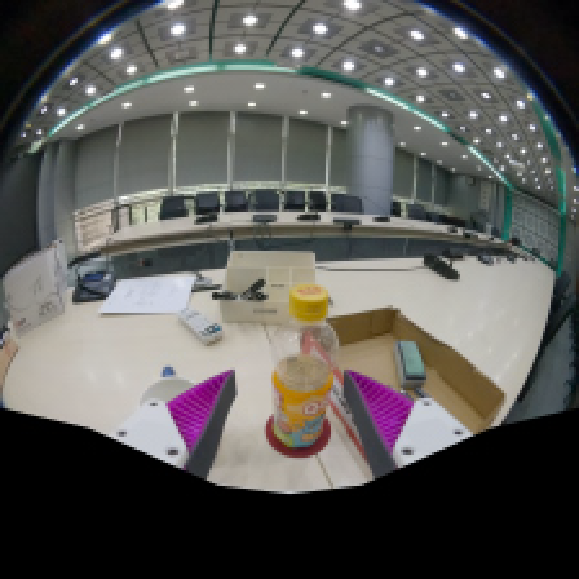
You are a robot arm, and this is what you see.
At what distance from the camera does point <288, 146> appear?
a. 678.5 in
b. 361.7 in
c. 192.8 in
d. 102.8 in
c. 192.8 in
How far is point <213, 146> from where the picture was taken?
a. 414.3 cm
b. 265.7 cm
a. 414.3 cm
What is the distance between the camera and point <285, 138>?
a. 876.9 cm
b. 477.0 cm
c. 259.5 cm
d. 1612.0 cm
b. 477.0 cm
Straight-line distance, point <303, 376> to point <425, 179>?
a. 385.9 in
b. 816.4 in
a. 385.9 in
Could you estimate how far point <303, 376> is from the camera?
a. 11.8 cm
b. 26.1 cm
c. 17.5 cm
c. 17.5 cm
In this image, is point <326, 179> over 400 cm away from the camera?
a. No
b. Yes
b. Yes
